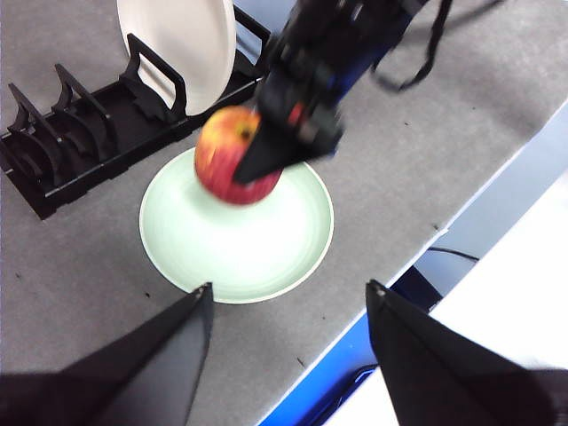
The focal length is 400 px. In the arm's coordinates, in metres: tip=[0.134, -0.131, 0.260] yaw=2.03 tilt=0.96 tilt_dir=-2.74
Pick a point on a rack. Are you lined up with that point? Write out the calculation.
Rack: at (90, 134)
Where the gripper would land if it went straight down: (265, 416)
Offset right in the picture ≈ -0.208 m
Offset up in the picture ≈ 0.281 m
Picture right, in the arm's axes = (cos(yaw), sin(yaw)) = (cos(2.03), sin(2.03)) = (-0.443, 0.896)
Picture up, in the arm's axes = (-sin(yaw), cos(yaw)) = (-0.896, -0.443)
Move = offset right × picture right + offset up × picture up = -0.208 × (-0.443, 0.896) + 0.281 × (-0.896, -0.443) = (-0.160, -0.311) m
Target = tip + move = (0.134, -0.131) + (-0.160, -0.311) = (-0.026, -0.442) m
Distance to move = √((-0.160)² + (-0.311)²) = 0.350 m
Lined up (within 0.02 m)? 0.350 ≥ 0.02, so no
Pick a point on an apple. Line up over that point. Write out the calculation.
Apple: at (232, 160)
Where the gripper would land if it went straight down: (265, 416)
Offset right in the picture ≈ -0.033 m
Offset up in the picture ≈ 0.147 m
Picture right, in the arm's axes = (cos(yaw), sin(yaw)) = (cos(2.03), sin(2.03)) = (-0.443, 0.896)
Picture up, in the arm's axes = (-sin(yaw), cos(yaw)) = (-0.896, -0.443)
Move = offset right × picture right + offset up × picture up = -0.033 × (-0.443, 0.896) + 0.147 × (-0.896, -0.443) = (-0.117, -0.095) m
Target = tip + move = (0.134, -0.131) + (-0.117, -0.095) = (0.017, -0.226) m
Distance to move = √((-0.117)² + (-0.095)²) = 0.151 m
Lined up before the move (within 0.02 m)? 0.151 ≥ 0.02, so no
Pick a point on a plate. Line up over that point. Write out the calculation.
Plate: at (235, 226)
Where the gripper would land if it went straight down: (265, 416)
Offset right in the picture ≈ -0.038 m
Offset up in the picture ≈ 0.183 m
Picture right, in the arm's axes = (cos(yaw), sin(yaw)) = (cos(2.03), sin(2.03)) = (-0.443, 0.896)
Picture up, in the arm's axes = (-sin(yaw), cos(yaw)) = (-0.896, -0.443)
Move = offset right × picture right + offset up × picture up = -0.038 × (-0.443, 0.896) + 0.183 × (-0.896, -0.443) = (-0.147, -0.115) m
Target = tip + move = (0.134, -0.131) + (-0.147, -0.115) = (-0.013, -0.246) m
Distance to move = √((-0.147)² + (-0.115)²) = 0.187 m
Lined up before the move (within 0.02 m)? 0.187 ≥ 0.02, so no
